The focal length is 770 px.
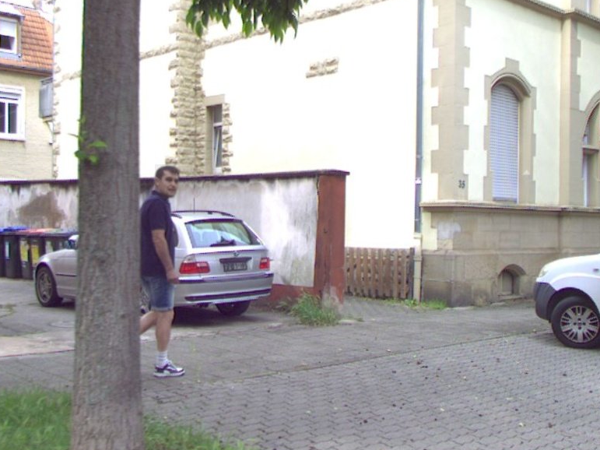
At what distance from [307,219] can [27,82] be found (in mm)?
26540

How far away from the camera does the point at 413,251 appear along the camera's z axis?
13409mm

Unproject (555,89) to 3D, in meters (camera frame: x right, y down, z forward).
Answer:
(4.87, -2.50, 15.37)

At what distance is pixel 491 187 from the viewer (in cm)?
1379

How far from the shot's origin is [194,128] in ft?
58.7

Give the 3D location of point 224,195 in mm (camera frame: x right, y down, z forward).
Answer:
(-1236, -463, 12412)

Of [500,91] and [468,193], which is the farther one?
[500,91]

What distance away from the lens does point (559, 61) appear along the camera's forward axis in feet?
50.9

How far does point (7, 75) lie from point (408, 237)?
83.0ft

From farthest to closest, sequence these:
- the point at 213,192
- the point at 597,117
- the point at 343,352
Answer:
1. the point at 597,117
2. the point at 213,192
3. the point at 343,352

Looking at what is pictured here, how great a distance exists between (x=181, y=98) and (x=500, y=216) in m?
7.72

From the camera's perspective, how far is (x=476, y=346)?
29.2 ft

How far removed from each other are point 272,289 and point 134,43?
8291 mm

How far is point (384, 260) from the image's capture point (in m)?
13.7

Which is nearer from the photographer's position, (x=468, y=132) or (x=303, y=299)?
(x=303, y=299)

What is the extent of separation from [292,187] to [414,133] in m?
3.26

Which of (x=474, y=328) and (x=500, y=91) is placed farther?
(x=500, y=91)

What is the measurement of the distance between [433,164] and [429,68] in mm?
1581

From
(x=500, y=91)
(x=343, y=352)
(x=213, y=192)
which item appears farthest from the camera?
(x=500, y=91)

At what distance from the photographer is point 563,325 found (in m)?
9.31

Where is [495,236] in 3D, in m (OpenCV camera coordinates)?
(3.39, 0.20, 13.92)

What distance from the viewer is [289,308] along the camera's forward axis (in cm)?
1076

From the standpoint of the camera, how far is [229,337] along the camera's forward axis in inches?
348
